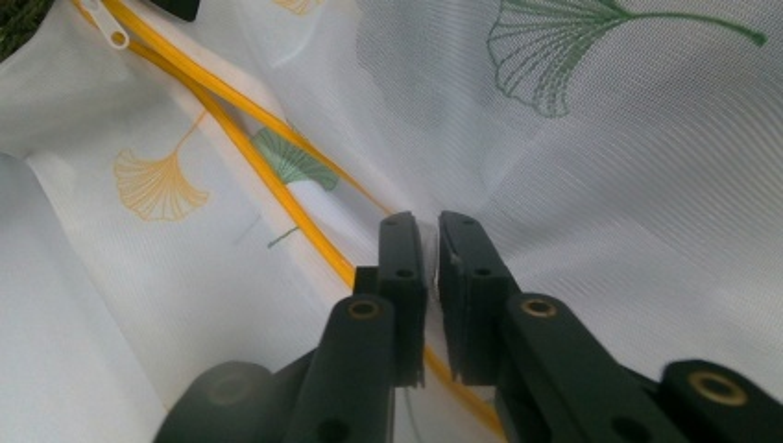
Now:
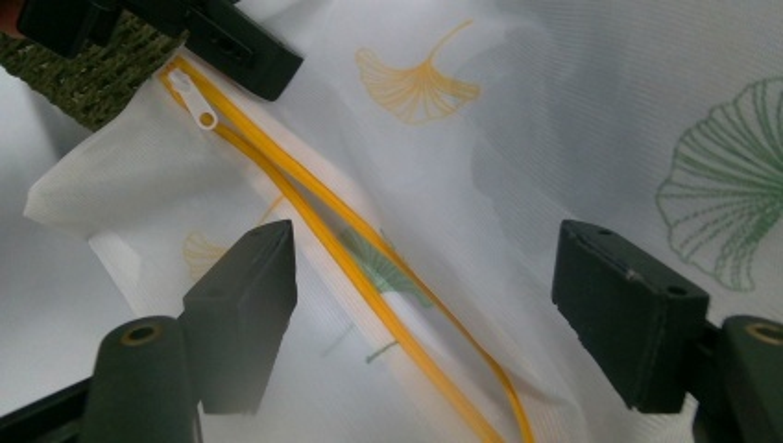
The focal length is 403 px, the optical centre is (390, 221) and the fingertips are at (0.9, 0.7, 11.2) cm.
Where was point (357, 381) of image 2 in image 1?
[259, 263]
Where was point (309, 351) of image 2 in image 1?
[221, 242]
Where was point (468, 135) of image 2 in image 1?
[351, 15]
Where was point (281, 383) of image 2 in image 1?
[195, 269]
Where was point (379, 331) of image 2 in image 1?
[283, 219]
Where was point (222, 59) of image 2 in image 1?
out of view
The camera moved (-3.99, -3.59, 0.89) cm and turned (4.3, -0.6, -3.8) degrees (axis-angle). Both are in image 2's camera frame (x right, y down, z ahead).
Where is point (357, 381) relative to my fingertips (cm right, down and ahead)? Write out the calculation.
Same point in image 1: (259, 263)
Lens distortion: small
Without the rotation = (259, 263) rotated by (-4.3, 0.6, 3.8) degrees = (259, 285)
Parallax in x = 259 - 357 = -98 px
Pixels from centre = 259 - 390 = -131 px
Depth = (focal length * move right - pixels from centre * move ahead) / parallax = (403 * (-3.99) - (-131) * 0.89) / (-98) = (-1607.97 - (-116.59)) / (-98) = -1491.38 / (-98) = 15.2 cm
Right of the camera = (x - centre x) * depth / focal length = (357 - 390) * 15.2 / 403 = -1.2 cm
Down from the camera = (y - centre y) * depth / focal length = (381 - 221) * 15.2 / 403 = 6.0 cm
From the fingertips = (right, down, depth) - fingertips = (-1.2, 6.0, 15.2) - (0.9, 0.7, 11.2) = (-2.1, 5.3, 4.0) cm
Would closing now pinch that exact spot? no
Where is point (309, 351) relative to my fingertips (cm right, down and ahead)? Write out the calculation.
Same point in image 1: (221, 242)
Lens distortion: small
Without the rotation = (221, 242) rotated by (-4.3, 0.6, 3.8) degrees = (223, 261)
Parallax in y = 261 - 351 = -90 px
Pixels from centre = 261 - 221 = 40 px
Depth = (focal length * move down - pixels from centre * move ahead) / parallax = (403 * (-3.59) - 40 * 0.89) / (-90) = (-1446.77 - 35.6) / (-90) = -1482.37 / (-90) = 16.5 cm
Right of the camera = (x - centre x) * depth / focal length = (309 - 390) * 16.5 / 403 = -3.3 cm
Down from the camera = (y - centre y) * depth / focal length = (351 - 221) * 16.5 / 403 = 5.3 cm
From the fingertips = (right, down, depth) - fingertips = (-3.3, 5.3, 16.5) - (0.9, 0.7, 11.2) = (-4.2, 4.6, 5.3) cm
Would closing now pinch that exact spot? no
